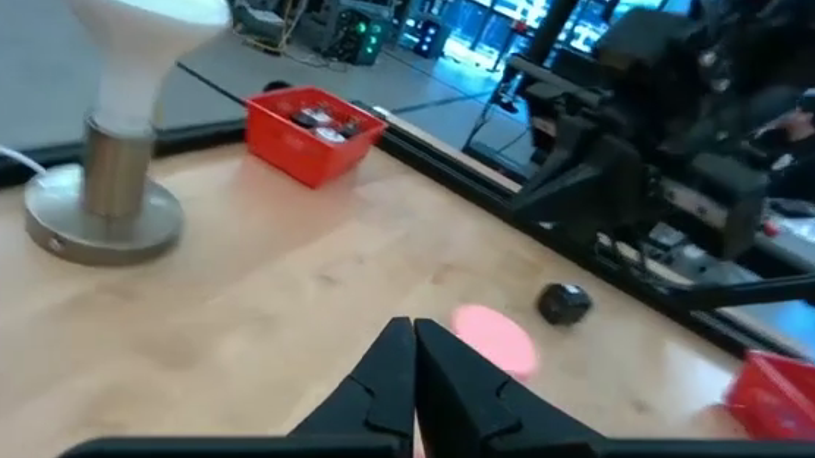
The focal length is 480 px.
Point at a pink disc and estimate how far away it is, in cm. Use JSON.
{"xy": [494, 335], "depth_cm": 22.5}
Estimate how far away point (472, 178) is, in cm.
67.0
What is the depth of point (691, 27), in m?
0.255
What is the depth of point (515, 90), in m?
1.048
